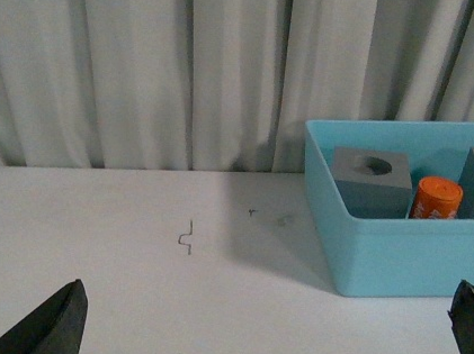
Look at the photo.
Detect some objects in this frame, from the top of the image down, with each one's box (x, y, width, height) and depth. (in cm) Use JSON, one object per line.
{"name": "gray block", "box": [331, 147, 81, 71], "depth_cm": 49.5}
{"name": "orange pill bottle", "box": [409, 176, 54, 43], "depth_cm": 48.7}

